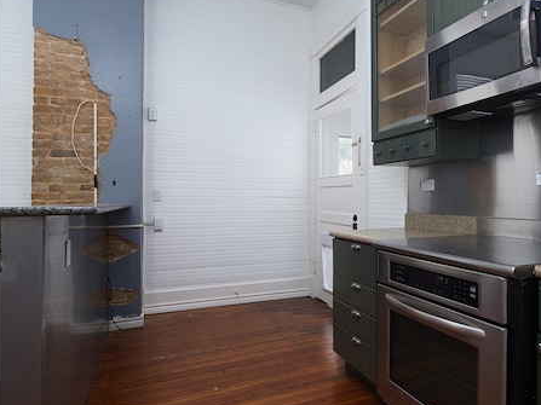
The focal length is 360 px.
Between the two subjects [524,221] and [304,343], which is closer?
[524,221]

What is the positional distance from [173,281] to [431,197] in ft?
8.69

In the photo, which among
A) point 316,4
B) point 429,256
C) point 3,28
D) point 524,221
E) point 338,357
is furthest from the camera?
point 316,4

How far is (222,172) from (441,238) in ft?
8.43

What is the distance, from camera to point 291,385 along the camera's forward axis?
7.13 feet

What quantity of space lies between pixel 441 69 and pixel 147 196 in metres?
2.89

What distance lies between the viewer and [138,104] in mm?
3385

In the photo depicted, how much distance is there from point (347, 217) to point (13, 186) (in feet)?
9.97

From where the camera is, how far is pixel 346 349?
2.19 m

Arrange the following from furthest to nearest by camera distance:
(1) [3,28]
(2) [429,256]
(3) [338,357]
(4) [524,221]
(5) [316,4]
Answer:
(5) [316,4]
(1) [3,28]
(3) [338,357]
(4) [524,221]
(2) [429,256]

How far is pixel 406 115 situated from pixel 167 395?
7.48 feet

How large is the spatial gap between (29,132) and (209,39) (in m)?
1.94

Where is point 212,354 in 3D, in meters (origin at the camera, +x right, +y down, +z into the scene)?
(-0.42, 1.12, 2.66)

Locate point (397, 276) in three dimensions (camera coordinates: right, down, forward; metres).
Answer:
(0.62, 0.36, 1.67)

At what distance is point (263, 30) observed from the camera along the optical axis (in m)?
4.07

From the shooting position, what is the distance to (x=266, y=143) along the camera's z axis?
13.4ft

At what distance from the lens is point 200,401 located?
2.05m

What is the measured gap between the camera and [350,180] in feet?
11.0

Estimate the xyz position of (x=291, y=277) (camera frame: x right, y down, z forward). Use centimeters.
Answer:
(25, 88, 416)

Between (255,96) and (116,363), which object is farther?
(255,96)

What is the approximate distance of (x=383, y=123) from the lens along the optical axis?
8.08 feet

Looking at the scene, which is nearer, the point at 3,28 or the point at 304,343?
the point at 304,343

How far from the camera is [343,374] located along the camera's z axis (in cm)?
227
